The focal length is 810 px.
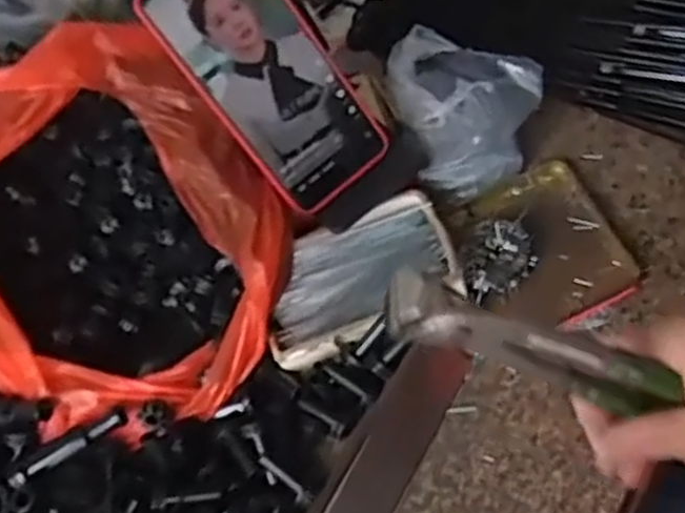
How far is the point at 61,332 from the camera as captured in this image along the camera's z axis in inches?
21.30

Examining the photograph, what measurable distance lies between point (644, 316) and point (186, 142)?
30.7 cm

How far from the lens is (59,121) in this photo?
59.2 cm

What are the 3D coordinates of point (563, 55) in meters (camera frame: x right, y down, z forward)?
(0.161, -0.146, 0.569)

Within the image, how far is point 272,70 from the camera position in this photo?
51.2 cm

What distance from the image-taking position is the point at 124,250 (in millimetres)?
564

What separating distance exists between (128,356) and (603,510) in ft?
0.99

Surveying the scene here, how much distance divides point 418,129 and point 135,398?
0.25 m

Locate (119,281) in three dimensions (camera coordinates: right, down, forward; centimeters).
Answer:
(-14.0, 1.6, 55.8)

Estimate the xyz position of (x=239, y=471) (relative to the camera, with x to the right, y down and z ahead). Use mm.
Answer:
(-58, 127, 500)

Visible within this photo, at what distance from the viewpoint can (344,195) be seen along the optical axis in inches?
21.32

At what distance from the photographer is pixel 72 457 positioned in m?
0.50

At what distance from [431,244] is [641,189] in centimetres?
14.9

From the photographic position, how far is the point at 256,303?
1.630 ft

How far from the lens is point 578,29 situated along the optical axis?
0.56 meters

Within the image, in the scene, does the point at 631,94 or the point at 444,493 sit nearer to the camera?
the point at 444,493

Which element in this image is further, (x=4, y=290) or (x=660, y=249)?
(x=4, y=290)

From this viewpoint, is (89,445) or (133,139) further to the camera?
(133,139)

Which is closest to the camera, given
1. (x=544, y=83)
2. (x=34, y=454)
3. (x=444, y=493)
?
(x=444, y=493)

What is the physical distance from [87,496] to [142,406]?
56 mm

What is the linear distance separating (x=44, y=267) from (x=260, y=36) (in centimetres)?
20.7

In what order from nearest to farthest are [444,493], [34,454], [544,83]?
[444,493] < [34,454] < [544,83]

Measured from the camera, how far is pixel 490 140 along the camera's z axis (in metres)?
0.53
